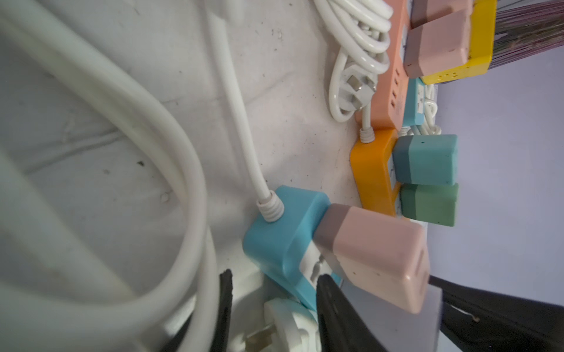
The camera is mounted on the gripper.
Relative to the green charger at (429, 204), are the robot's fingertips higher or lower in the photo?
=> The robot's fingertips are lower in the photo.
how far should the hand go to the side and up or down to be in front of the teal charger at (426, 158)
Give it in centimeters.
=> Shift it 13.5 centimeters to the right and 1.9 centimeters up.
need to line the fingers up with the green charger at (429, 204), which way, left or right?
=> Easy: right.
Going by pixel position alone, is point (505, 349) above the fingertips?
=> No.
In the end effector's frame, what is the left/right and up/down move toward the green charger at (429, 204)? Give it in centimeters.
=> Aligning the claw with the green charger at (429, 204) in the gripper frame takes 15.6 centimeters to the right and 3.0 centimeters down.
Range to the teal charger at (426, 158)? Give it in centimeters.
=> About 17.8 centimeters from the camera.
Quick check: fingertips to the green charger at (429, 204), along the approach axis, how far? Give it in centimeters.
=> 10.5 centimeters from the fingertips.
